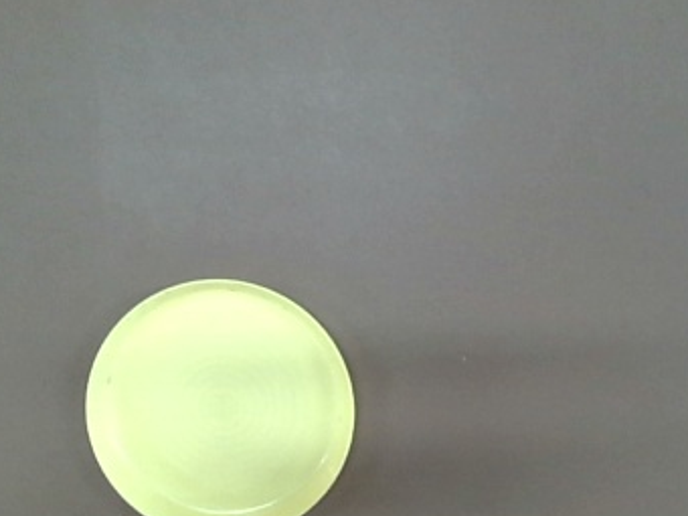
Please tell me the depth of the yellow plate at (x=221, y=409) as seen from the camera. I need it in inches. about 21.4 in
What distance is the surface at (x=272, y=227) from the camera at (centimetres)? about 54.4 cm
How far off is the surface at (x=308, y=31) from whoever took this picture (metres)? about 0.540 m
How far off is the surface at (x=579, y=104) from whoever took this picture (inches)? about 21.5 in
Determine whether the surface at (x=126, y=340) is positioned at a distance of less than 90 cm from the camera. yes
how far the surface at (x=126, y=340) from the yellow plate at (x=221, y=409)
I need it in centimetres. about 8.1 cm
